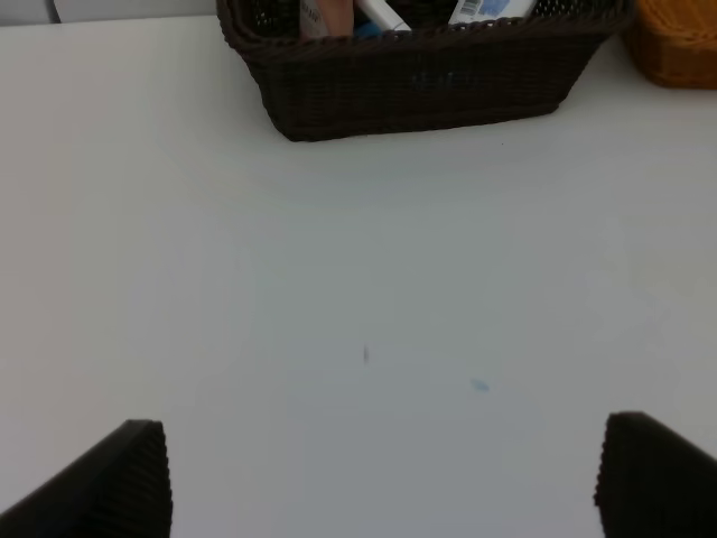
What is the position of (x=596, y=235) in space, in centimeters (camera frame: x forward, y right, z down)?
(45.2, 15.3, -2.5)

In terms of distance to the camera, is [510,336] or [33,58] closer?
[510,336]

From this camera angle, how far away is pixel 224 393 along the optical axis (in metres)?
0.37

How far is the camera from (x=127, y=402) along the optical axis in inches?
14.47

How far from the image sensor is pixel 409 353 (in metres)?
0.39

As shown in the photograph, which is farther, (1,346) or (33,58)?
(33,58)

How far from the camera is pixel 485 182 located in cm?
48.1

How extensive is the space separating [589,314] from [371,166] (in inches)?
7.19

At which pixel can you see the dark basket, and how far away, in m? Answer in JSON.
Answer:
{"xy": [415, 83], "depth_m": 0.465}

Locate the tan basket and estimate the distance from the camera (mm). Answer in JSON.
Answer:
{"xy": [679, 52], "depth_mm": 521}

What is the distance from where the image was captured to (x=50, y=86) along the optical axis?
0.53 meters

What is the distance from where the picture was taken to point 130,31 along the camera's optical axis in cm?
58.3

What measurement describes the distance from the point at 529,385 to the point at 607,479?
266 millimetres

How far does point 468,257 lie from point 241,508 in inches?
8.11

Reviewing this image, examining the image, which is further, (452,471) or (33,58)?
(33,58)

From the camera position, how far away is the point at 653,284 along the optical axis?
42.7cm

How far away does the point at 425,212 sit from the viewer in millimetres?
461

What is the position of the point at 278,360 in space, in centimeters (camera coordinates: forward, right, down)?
(38.5, -4.9, 4.9)

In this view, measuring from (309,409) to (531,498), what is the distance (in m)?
0.12
